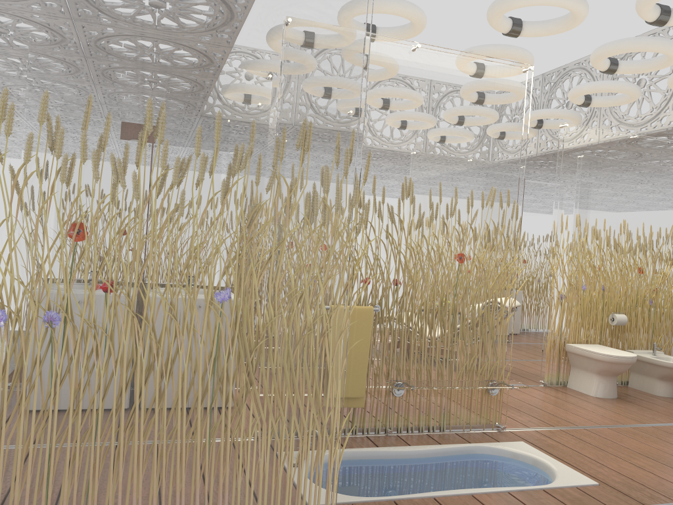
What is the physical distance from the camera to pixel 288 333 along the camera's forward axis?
2.34 meters

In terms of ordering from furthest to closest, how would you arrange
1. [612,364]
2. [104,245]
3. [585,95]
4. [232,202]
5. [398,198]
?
1. [585,95]
2. [612,364]
3. [398,198]
4. [232,202]
5. [104,245]

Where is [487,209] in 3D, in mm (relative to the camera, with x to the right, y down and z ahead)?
(1051, -299, 4043)

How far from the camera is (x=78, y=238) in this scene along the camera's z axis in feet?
6.84

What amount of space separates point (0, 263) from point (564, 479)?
3032mm

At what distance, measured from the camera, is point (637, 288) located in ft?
19.9

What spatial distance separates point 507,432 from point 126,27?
3513 mm

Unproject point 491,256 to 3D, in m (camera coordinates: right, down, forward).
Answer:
(1.08, 0.03, 4.06)

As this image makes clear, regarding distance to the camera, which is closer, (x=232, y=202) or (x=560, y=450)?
(x=232, y=202)

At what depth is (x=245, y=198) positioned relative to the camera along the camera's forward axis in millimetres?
2268

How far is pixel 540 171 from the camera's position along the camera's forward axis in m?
10.1

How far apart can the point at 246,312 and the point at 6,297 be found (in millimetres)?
835

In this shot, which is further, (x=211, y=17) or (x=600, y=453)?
(x=600, y=453)

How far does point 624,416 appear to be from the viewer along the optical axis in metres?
4.83

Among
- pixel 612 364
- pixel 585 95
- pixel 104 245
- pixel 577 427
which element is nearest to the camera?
pixel 104 245

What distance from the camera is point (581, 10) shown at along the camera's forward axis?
409 cm

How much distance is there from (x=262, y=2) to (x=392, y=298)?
2125 mm

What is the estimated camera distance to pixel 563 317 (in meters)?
5.79

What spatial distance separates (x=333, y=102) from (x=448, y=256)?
188 centimetres

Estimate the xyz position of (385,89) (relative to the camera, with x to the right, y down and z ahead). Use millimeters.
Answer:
(317, -1054, 3777)

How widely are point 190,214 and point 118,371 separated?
636 millimetres

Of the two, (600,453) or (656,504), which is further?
(600,453)

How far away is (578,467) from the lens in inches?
139
